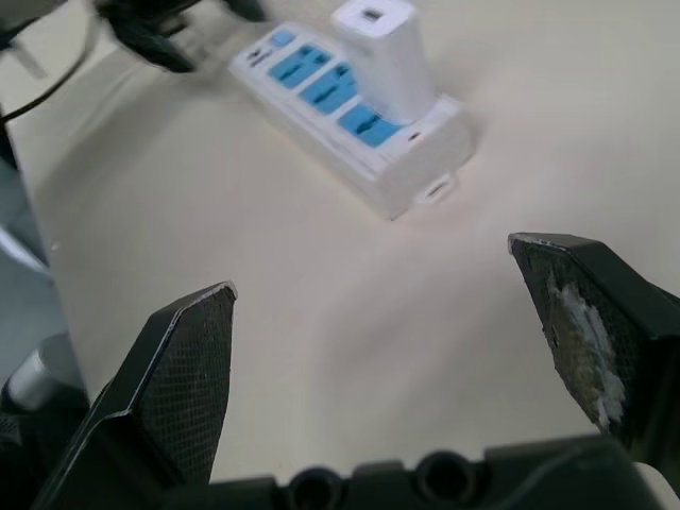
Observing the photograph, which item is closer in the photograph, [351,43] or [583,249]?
[583,249]

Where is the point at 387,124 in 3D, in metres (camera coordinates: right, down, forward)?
(0.025, -0.062, 0.197)

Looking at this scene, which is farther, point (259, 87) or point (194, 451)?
point (259, 87)

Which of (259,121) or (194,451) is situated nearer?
(194,451)

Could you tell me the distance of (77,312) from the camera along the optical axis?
0.872 ft

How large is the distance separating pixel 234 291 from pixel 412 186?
4.56 inches

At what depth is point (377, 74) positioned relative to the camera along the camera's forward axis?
180 millimetres

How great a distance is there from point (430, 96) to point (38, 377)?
40.8 cm

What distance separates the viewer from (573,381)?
0.078 meters

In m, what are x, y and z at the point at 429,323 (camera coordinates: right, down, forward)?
(0.036, 0.026, 0.159)

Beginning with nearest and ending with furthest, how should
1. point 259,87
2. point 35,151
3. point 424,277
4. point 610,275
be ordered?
point 610,275 < point 424,277 < point 259,87 < point 35,151

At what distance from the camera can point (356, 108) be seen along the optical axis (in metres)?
0.210

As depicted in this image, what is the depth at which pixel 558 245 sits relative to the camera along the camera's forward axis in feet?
0.257

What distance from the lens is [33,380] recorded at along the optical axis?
37.7 cm

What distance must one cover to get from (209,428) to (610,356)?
6.9cm

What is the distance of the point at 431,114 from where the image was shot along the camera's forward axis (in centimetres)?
19.2

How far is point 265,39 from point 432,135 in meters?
0.160

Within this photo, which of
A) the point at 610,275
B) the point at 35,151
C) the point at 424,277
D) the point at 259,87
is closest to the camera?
the point at 610,275

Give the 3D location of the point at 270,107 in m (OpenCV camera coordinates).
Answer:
(-0.039, -0.090, 0.254)

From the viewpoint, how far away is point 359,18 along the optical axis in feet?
0.575

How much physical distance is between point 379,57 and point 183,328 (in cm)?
14.2

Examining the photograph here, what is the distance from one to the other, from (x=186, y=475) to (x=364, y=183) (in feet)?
0.495

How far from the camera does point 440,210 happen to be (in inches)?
7.46
